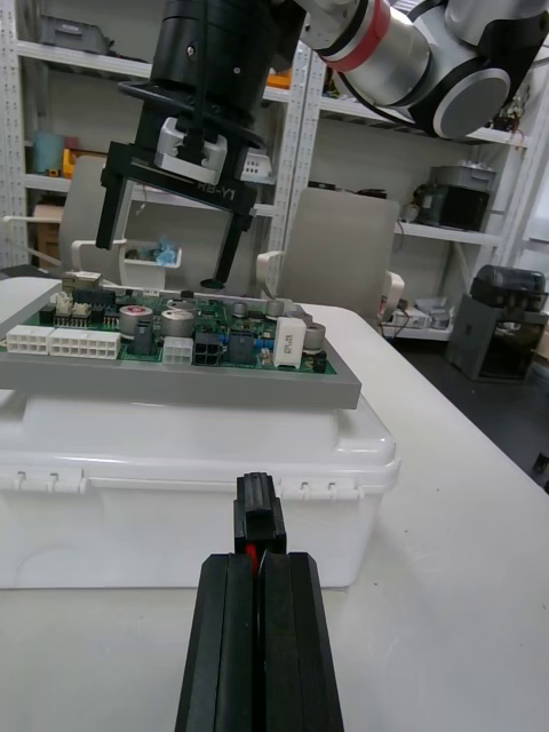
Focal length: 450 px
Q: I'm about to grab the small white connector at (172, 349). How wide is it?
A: roughly 14 mm
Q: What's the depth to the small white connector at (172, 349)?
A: roughly 230 mm
